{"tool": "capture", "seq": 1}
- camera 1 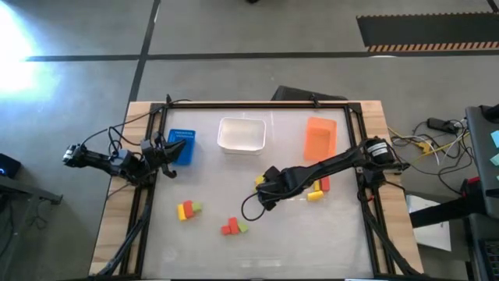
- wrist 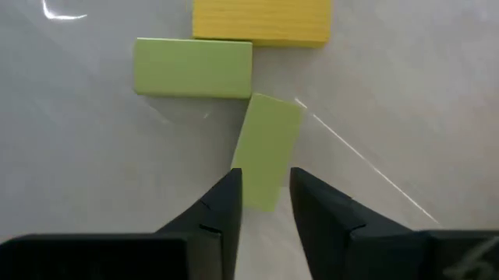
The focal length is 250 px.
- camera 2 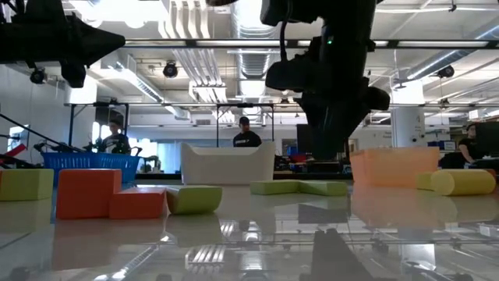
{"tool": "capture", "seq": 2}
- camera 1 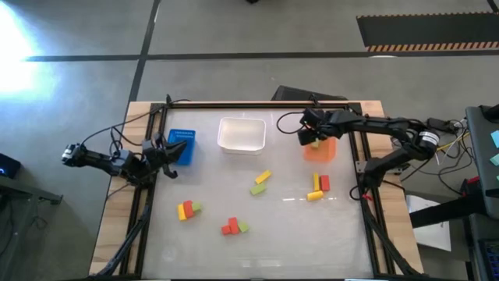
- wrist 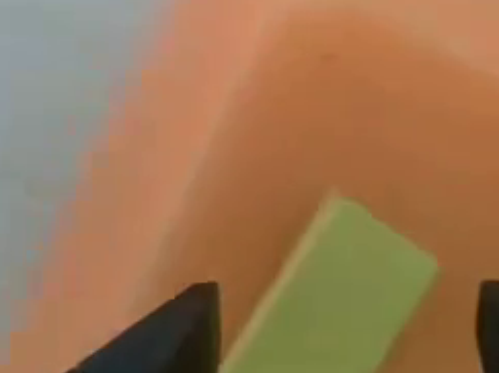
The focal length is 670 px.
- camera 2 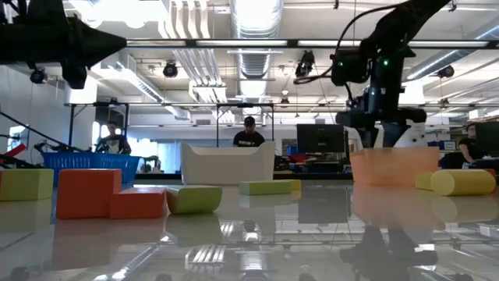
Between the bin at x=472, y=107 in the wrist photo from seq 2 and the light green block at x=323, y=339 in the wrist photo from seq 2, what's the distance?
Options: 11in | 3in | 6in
3in
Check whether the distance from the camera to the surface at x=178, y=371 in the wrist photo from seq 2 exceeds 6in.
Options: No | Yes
No
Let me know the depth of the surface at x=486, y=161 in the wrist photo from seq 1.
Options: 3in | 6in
6in
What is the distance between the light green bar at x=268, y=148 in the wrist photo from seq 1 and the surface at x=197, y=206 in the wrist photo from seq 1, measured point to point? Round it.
3in.
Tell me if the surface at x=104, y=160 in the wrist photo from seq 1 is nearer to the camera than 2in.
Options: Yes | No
No
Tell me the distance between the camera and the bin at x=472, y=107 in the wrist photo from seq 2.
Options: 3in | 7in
7in
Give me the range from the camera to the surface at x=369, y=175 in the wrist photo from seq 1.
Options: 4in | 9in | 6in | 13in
6in
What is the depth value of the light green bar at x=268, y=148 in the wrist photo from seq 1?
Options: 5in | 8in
5in
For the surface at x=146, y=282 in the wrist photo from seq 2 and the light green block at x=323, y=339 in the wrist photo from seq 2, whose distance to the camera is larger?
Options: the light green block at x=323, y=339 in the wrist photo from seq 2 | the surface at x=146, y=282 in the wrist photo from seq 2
the surface at x=146, y=282 in the wrist photo from seq 2
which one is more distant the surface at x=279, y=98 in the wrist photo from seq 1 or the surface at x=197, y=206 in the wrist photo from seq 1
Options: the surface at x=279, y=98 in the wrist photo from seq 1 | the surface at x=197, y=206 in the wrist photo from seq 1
the surface at x=279, y=98 in the wrist photo from seq 1
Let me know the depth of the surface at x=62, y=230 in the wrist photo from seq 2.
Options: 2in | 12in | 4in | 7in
7in
